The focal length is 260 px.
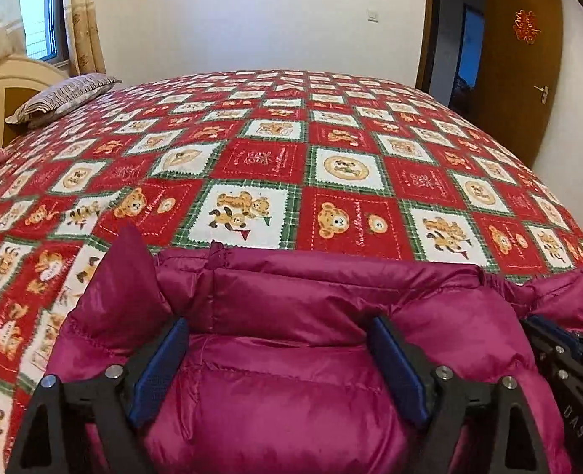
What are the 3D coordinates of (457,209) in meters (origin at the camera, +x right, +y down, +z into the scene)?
(0.179, -0.031, 0.238)

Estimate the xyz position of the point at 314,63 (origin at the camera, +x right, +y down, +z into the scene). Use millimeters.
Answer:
(188, -1277, 1601)

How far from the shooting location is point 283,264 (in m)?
0.113

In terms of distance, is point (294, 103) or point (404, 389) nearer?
point (404, 389)

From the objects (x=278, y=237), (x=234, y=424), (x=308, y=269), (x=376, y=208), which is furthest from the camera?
(x=376, y=208)

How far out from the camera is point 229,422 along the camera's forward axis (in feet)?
0.221

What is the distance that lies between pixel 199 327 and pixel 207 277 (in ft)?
0.075

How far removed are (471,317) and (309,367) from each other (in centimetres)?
7.8

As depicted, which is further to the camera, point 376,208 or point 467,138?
point 467,138

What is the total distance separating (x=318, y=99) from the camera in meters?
0.519

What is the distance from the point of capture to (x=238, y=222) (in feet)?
0.654

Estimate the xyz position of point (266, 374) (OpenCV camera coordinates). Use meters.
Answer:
(-0.009, 0.051, 0.086)

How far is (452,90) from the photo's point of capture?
2879 millimetres

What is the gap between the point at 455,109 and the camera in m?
2.956

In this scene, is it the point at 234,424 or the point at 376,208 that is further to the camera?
the point at 376,208

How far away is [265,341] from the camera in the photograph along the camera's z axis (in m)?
0.100

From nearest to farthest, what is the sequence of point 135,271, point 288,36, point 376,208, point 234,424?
point 234,424 → point 135,271 → point 376,208 → point 288,36

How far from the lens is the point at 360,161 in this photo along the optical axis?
0.286 m

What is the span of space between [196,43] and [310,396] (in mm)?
2105

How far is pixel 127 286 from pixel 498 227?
1.070ft

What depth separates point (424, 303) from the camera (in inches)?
4.26

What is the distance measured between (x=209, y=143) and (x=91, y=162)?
0.200 metres
